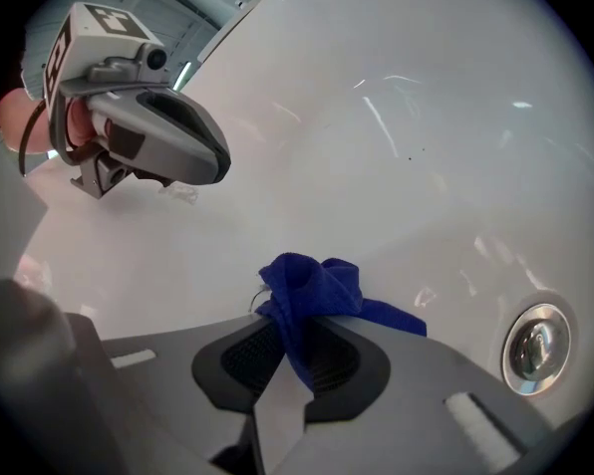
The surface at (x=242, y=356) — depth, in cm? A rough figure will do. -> 6 cm
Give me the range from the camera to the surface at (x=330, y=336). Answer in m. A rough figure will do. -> 0.07 m
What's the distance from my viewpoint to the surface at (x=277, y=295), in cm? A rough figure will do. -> 10 cm
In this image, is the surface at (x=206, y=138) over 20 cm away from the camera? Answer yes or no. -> no
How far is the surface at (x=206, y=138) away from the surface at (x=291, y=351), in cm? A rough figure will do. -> 15 cm
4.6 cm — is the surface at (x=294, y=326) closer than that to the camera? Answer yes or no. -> no
